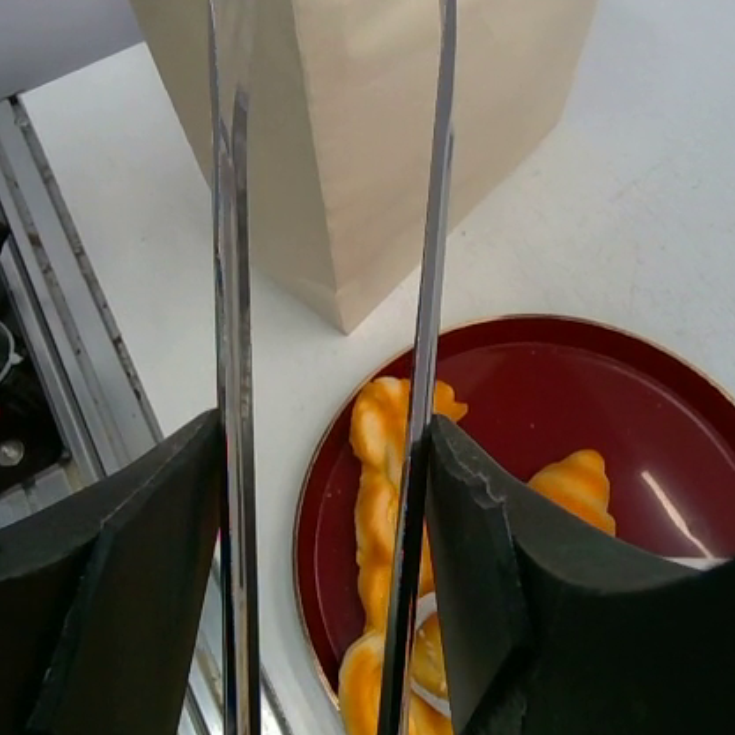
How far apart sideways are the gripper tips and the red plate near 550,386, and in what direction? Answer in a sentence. The lateral offset of the red plate near 550,386 from the gripper fingertips is 13.9 centimetres right.
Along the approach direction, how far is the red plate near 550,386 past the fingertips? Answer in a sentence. The forward distance from the fingertips along the gripper's pointing direction to the red plate near 550,386 is 19.7 centimetres.
